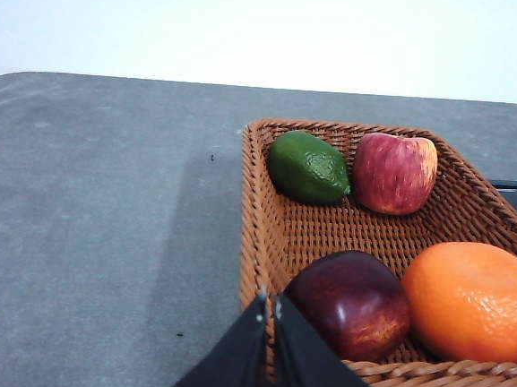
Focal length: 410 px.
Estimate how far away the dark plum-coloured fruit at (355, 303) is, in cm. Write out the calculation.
True span ≈ 5.8 cm
Edges: (318, 260), (394, 349)
Span in the image = sqrt((394 - 318)^2 + (349 - 260)^2) = 117 px
Distance = focal length * true span / span in the image = 410 * 5.8 / 117 = 20.3 cm
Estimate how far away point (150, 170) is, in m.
0.43
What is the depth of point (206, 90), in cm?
67.6
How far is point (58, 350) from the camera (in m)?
0.24
